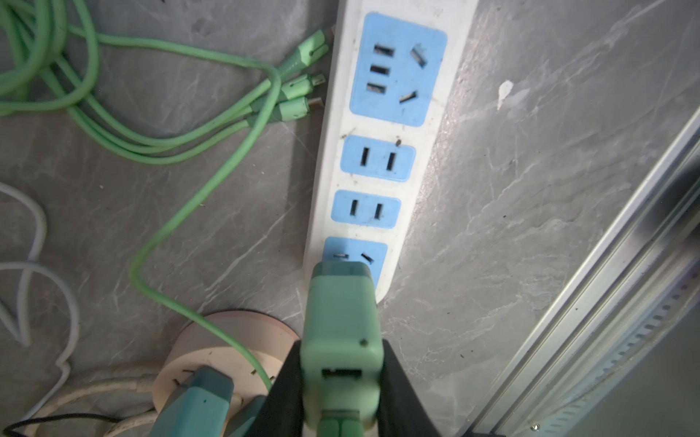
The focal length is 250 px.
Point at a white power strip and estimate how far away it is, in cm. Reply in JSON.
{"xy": [399, 41], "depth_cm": 9.6}
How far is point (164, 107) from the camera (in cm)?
12.3
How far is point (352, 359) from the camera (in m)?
0.072
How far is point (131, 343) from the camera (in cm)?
18.0
